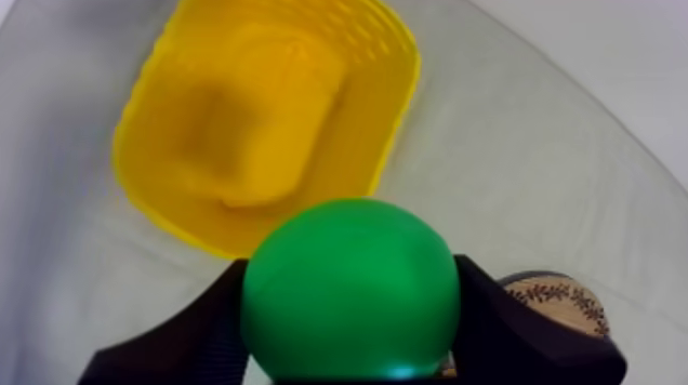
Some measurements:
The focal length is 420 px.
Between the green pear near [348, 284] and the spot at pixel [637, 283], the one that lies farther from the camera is the spot at pixel [637, 283].
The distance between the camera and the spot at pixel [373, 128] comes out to 321 millimeters.
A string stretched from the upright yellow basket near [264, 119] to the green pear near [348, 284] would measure 308 millimeters.
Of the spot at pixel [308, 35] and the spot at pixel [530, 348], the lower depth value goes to the spot at pixel [530, 348].
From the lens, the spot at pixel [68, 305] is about 360 millimeters away.
